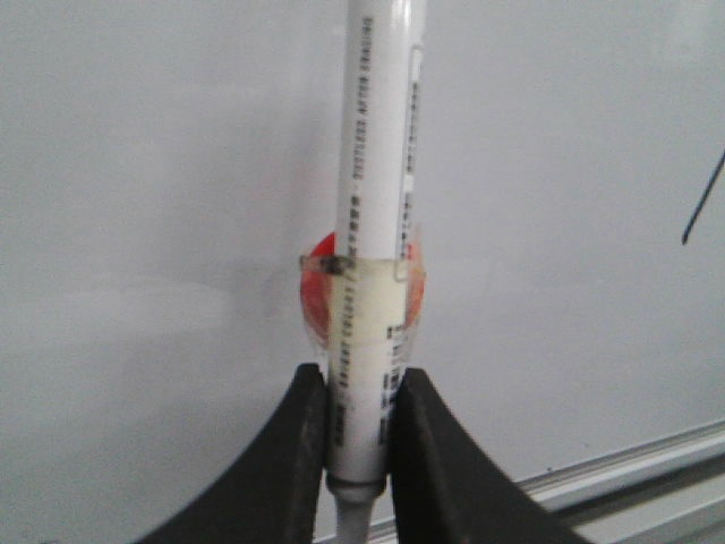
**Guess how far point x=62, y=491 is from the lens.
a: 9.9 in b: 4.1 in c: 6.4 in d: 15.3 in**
c: 6.4 in

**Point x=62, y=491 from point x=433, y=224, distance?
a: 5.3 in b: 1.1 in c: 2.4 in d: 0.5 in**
a: 5.3 in

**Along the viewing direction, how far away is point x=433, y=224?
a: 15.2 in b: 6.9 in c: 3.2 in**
b: 6.9 in

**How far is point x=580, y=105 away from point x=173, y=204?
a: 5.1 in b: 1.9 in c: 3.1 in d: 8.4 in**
a: 5.1 in

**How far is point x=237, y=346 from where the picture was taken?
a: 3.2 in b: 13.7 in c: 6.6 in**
c: 6.6 in

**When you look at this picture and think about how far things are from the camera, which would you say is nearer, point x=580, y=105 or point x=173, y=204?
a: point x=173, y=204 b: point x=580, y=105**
a: point x=173, y=204

